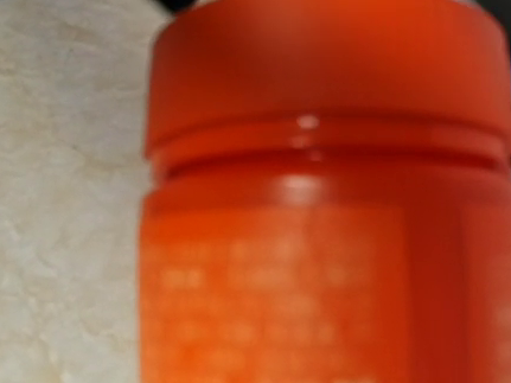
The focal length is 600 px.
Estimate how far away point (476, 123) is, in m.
0.065
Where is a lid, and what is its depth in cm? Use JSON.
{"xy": [321, 45], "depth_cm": 6.0}
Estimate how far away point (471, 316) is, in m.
0.059
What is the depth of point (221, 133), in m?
0.064
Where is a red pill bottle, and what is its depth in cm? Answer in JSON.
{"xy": [334, 274], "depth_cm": 5.5}
